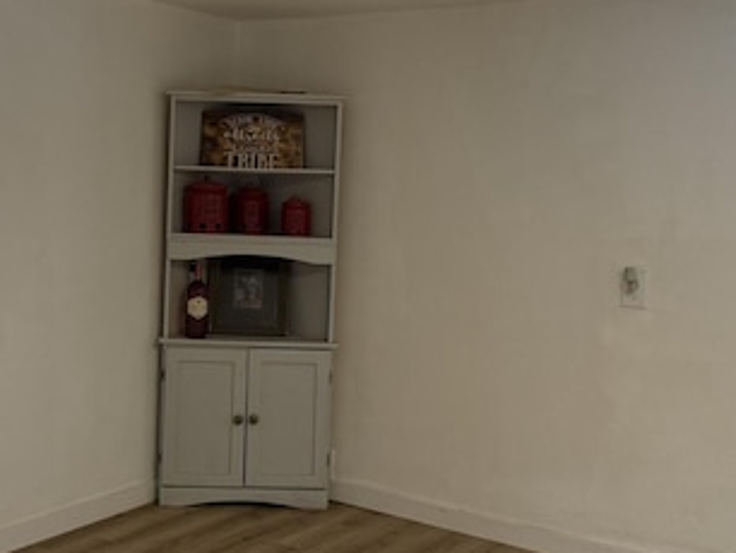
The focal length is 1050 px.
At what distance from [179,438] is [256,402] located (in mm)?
378

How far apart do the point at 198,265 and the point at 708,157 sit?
217 centimetres

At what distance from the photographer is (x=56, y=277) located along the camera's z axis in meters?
4.07

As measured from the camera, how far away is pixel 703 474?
162 inches

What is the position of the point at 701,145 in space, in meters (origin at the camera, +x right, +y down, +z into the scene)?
(1.20, -0.48, 4.04)

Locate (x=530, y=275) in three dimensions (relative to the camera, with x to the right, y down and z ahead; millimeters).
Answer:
(643, -9, 4381)

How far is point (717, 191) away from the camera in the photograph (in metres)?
4.02

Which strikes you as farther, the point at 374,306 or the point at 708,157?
the point at 374,306

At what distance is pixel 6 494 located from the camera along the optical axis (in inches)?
155

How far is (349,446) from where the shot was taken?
15.9ft

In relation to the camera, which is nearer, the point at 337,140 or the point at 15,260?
the point at 15,260

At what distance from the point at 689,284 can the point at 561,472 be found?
2.95ft

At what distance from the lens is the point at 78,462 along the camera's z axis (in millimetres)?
4276

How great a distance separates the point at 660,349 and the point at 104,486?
231 cm

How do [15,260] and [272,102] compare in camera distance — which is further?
[272,102]

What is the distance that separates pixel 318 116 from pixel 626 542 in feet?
7.17

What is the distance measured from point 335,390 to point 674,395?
147cm

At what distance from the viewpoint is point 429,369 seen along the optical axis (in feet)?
15.2

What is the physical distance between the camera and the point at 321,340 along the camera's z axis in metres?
4.79

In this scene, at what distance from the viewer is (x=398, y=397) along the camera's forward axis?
4715 millimetres

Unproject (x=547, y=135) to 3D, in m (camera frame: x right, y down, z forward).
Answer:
(0.70, -0.56, 4.31)
